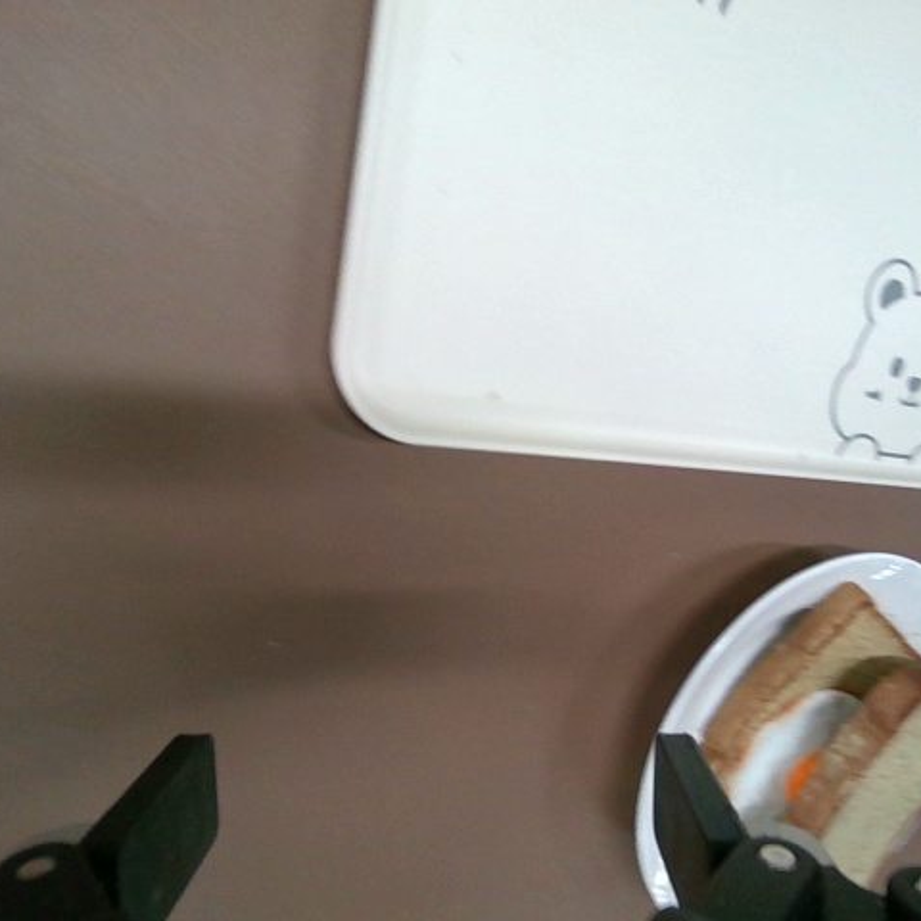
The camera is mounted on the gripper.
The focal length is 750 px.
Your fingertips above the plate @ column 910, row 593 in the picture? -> No.
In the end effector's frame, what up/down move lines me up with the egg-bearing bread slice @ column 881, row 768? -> Move the gripper 9.1 cm down.
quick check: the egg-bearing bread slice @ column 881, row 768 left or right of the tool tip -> My answer: right.
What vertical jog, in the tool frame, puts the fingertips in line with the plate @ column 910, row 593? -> Move the gripper 2.1 cm down.
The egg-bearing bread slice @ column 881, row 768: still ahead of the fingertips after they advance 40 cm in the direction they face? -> no
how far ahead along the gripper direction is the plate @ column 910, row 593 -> About 21.5 cm.
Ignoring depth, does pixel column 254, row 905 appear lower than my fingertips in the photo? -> Yes.
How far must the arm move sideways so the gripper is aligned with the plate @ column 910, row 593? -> 23.0 cm to the right, approximately.
